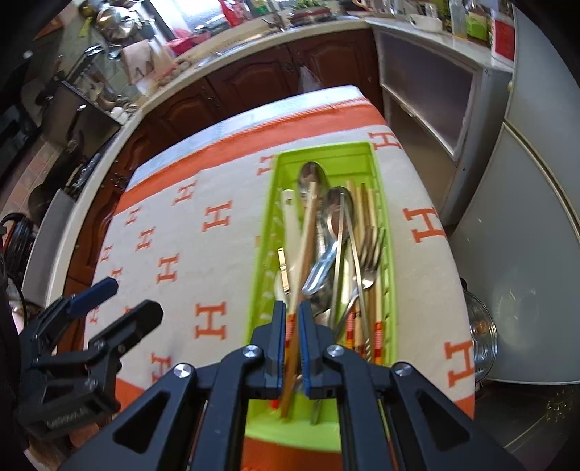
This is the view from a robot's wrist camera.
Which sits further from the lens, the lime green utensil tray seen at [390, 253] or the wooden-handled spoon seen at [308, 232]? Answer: The wooden-handled spoon is deeper.
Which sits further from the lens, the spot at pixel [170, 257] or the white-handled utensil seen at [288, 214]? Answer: The spot at pixel [170, 257] is deeper.
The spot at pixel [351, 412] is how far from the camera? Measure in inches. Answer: I'd estimate 1.9 in.
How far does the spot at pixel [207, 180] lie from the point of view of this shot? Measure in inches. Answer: About 14.0 in.
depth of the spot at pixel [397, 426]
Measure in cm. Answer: Somewhere near 4.8 cm.
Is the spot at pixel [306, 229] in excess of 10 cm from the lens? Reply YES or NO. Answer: YES
